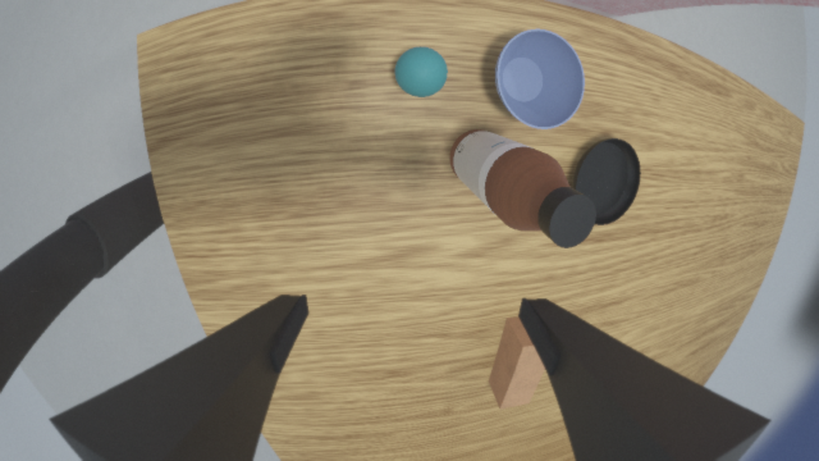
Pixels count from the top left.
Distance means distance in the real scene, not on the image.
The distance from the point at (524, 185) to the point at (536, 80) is 16.3 centimeters.
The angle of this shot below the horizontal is 65 degrees.
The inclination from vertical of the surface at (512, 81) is 90 degrees.
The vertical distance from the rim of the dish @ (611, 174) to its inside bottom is 1.6 centimeters.
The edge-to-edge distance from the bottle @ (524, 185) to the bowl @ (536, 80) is 1.9 centimeters.
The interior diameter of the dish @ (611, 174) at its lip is 9.9 centimeters.
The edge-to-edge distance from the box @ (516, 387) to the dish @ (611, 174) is 14.0 centimeters.
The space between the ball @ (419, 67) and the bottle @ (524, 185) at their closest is 4.8 centimeters.
